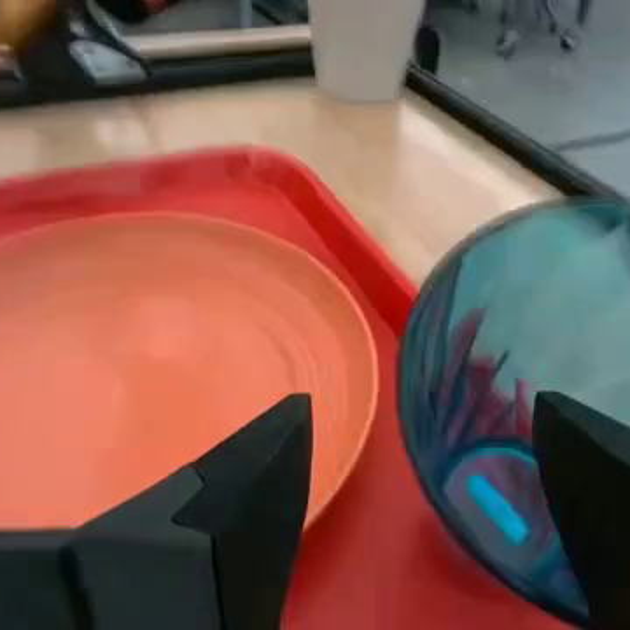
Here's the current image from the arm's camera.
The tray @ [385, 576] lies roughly 5.9 inches from the fingertips.
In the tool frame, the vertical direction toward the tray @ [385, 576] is down.
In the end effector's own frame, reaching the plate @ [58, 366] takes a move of 6.7 inches to the left, 2.8 inches down and 6.7 inches forward.
